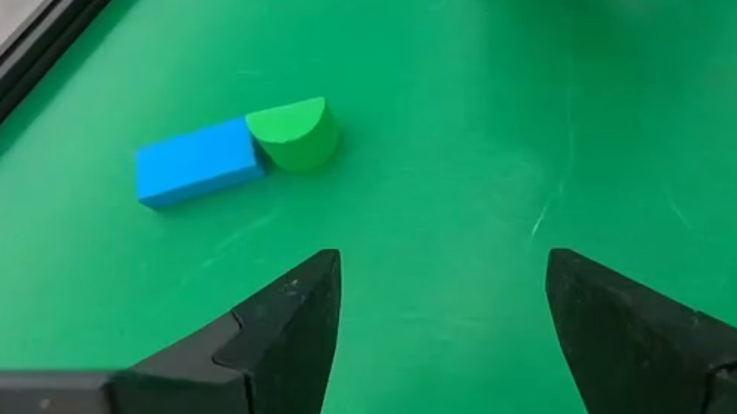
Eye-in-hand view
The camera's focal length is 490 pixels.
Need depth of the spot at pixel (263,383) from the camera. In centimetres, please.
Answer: Around 6.4 centimetres
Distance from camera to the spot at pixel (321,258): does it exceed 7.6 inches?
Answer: Nope
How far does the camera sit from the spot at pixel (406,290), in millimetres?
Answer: Around 213 millimetres
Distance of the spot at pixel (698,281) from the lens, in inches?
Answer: Around 7.5 inches
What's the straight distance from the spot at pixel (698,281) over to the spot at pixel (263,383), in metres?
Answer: Around 0.196 metres
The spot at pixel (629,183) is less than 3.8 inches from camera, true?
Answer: Nope
